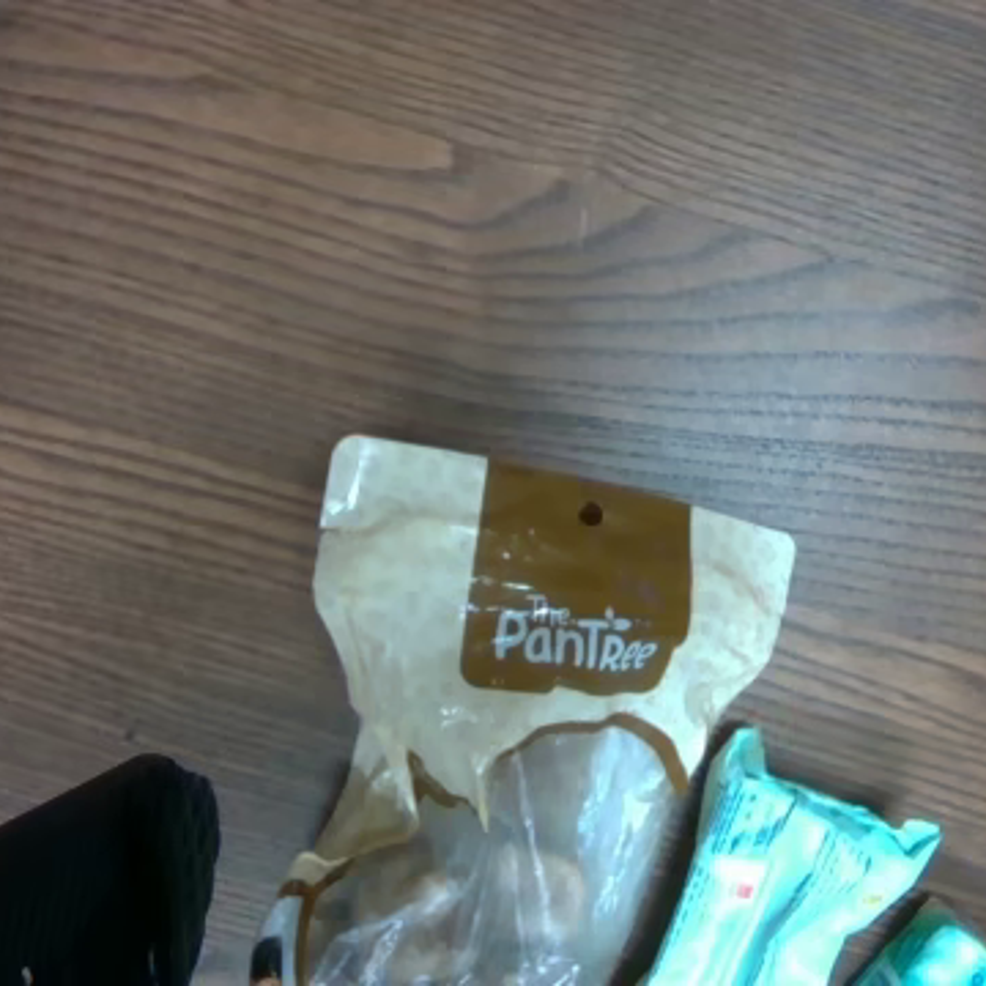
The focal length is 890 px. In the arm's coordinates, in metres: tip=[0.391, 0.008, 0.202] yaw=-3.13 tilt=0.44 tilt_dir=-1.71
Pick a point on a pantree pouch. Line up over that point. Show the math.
Pantree pouch: at (551, 606)
Spot straight below the gripper: (579, 603)
Error right in the image ≈ -0.008 m
Error up in the image ≈ -0.001 m
Image right, in the arm's axes = (cos(yaw), sin(yaw)) = (cos(-3.13), sin(-3.13)) = (-1.000, -0.012)
Image up, in the arm's axes = (-sin(yaw), cos(yaw)) = (0.012, -1.000)
Move = error right × image right + error up × image up = -0.008 × (-1.000, -0.012) + (-0.001) × (0.012, -1.000) = (0.008, 0.001) m
Target = tip + move = (0.391, 0.008) + (0.008, 0.001) = (0.399, 0.009) m
Distance to move = √(0.008² + 0.001²) = 0.008 m
Already lined up (within 0.02 m)? 0.008 < 0.02, so yes
